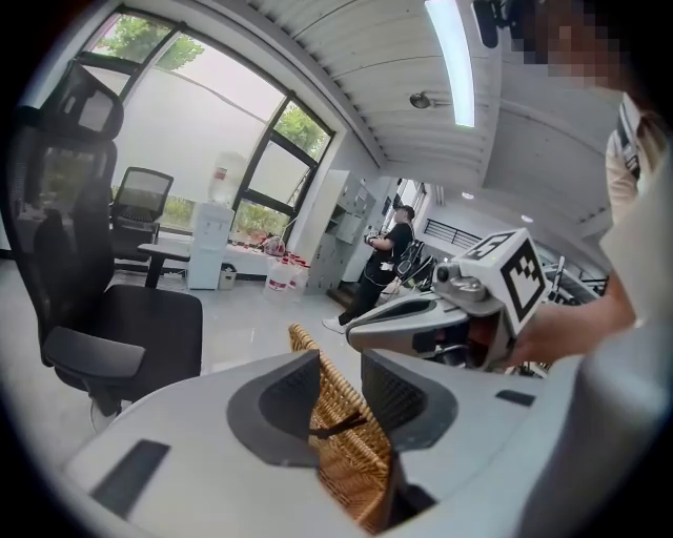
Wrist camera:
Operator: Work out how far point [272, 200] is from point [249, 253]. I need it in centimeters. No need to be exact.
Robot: ~85 centimeters.
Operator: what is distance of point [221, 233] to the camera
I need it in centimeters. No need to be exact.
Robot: ~128 centimeters.
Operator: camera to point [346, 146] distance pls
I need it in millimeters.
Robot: ~2189 millimeters.
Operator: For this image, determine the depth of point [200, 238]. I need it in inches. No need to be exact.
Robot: ~45 inches.
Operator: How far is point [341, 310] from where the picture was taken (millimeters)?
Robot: ~2423 millimeters.
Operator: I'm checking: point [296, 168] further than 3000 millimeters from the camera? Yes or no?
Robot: No.
